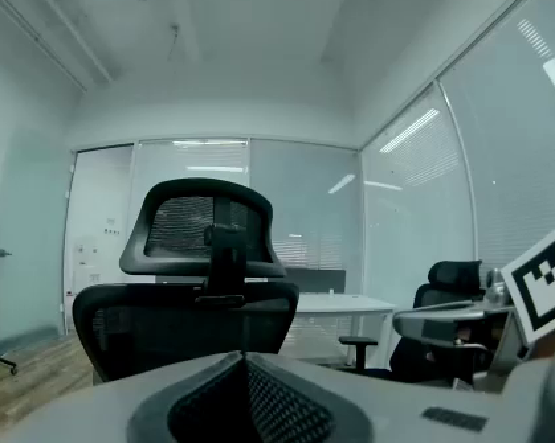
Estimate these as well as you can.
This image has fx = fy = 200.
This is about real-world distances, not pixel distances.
### So how far is the spot at pixel (302, 159) from the spot at pixel (231, 304)?
2.15 m.

### Work out how far the spot at pixel (425, 253) is from the spot at pixel (277, 319).
1.44 m.

### Looking at this photo, would you say the spot at pixel (248, 176) is nearer to the camera than the spot at pixel (231, 304)? Return a boolean.
False

### how far away is the spot at pixel (261, 122) from the spot at pixel (248, 176)
0.72 m.

### What depth would a depth sensor at the camera report for the spot at pixel (302, 159)?
2.28 m.

### What's the range from the camera to the spot at pixel (96, 151)?
1.94 m.

### Depth ordering question: the spot at pixel (277, 319) in front of the spot at pixel (425, 253) relative to the camera? Return a boolean.
True

